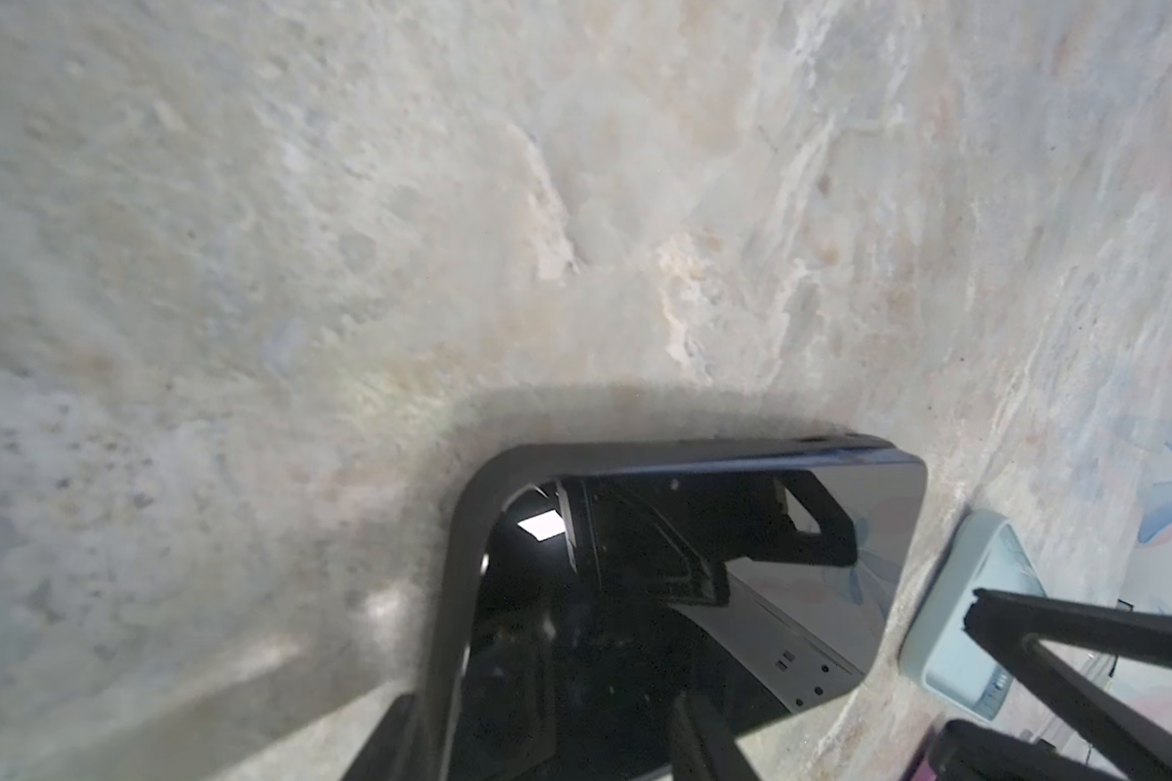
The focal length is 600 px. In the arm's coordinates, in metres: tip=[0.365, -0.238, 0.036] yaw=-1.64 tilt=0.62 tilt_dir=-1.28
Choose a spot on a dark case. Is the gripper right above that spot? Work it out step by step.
Dark case: at (461, 565)
Going straight down, the gripper lands at: (510, 686)
Error right in the picture ≈ -0.007 m
Error up in the picture ≈ 0.023 m
Picture right, in the arm's axes = (cos(yaw), sin(yaw)) = (cos(-1.64), sin(-1.64)) = (-0.069, -0.998)
Picture up, in the arm's axes = (-sin(yaw), cos(yaw)) = (0.998, -0.069)
Move = error right × picture right + error up × picture up = -0.007 × (-0.069, -0.998) + 0.023 × (0.998, -0.069) = (0.023, 0.005) m
New position = tip + move = (0.365, -0.238) + (0.023, 0.005) = (0.388, -0.233) m
Distance to move = √(0.023² + 0.005²) = 0.024 m
Lined up (within 0.02 m)? 0.024 ≥ 0.02, so no
